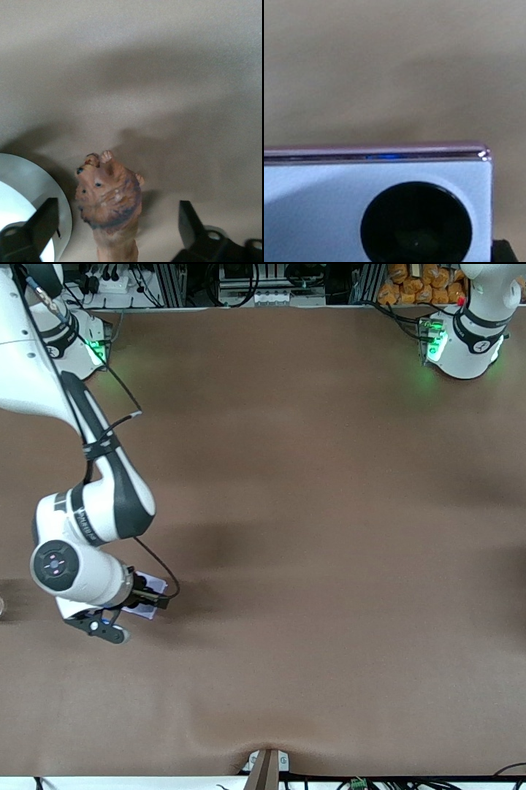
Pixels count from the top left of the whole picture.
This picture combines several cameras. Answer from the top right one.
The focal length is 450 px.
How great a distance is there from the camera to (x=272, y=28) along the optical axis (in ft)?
0.676

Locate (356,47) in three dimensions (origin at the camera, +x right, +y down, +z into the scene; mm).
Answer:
(-18, -39, 206)

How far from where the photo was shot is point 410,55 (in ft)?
0.676

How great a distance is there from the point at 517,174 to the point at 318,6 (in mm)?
126

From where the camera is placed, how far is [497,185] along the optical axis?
0.224 meters

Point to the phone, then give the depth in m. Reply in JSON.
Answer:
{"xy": [319, 217], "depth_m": 0.133}

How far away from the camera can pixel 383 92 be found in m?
0.213

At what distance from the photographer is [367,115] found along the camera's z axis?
8.54 inches

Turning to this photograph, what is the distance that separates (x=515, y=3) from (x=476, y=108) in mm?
52

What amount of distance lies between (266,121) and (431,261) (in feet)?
0.404

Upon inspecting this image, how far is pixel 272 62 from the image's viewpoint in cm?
21.1

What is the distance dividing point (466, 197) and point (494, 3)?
10.4 centimetres

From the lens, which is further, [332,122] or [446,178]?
[332,122]

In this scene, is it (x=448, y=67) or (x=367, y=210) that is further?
(x=448, y=67)

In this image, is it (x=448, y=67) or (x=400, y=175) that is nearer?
(x=400, y=175)

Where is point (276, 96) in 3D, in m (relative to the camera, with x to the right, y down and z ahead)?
(-0.058, -0.017, 0.217)

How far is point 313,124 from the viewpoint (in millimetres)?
220

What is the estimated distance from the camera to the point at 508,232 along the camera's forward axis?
232mm
